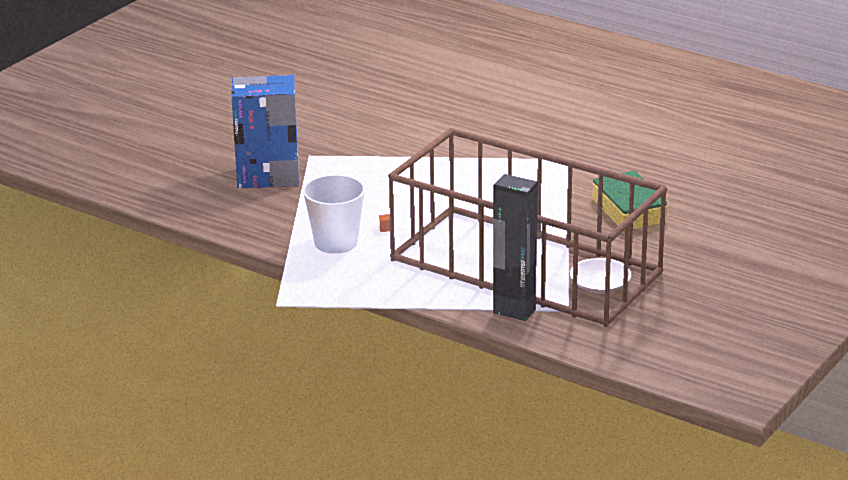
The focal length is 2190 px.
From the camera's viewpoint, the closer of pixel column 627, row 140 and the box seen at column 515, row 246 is the box seen at column 515, row 246.
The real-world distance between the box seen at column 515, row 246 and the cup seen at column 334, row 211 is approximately 31 cm.
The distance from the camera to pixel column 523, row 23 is 387 cm.
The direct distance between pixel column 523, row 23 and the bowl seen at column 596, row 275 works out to 89 cm.
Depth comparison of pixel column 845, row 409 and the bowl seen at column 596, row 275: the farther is pixel column 845, row 409.
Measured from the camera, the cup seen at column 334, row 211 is 312 cm away.
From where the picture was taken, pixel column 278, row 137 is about 331 cm away.
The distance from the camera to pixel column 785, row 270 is 312 cm.
